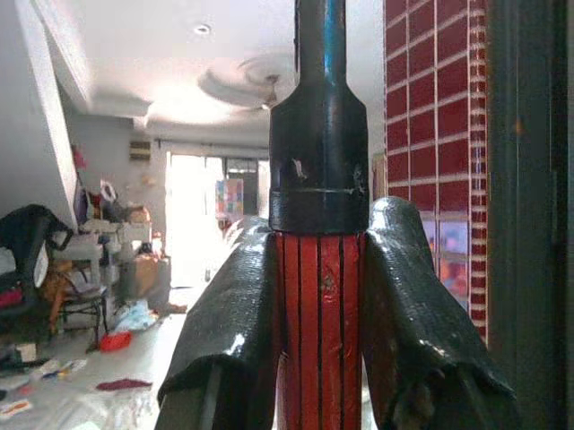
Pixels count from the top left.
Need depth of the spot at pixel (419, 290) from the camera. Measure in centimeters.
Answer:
Approximately 6.4 centimeters
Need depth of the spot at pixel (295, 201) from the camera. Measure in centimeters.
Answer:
Approximately 7.8 centimeters
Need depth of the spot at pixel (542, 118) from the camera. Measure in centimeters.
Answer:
Approximately 44.3 centimeters
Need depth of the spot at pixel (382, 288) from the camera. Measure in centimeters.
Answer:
Approximately 6.9 centimeters
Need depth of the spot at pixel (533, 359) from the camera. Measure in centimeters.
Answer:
Approximately 45.3 centimeters
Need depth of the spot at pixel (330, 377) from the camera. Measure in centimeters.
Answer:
Approximately 8.1 centimeters
